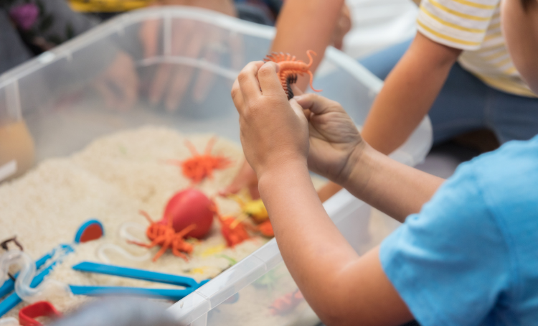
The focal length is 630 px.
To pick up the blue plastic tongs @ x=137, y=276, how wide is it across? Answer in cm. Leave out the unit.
2.8
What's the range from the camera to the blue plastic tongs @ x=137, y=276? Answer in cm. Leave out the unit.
65.1
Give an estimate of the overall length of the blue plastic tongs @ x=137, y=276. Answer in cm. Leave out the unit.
13.5
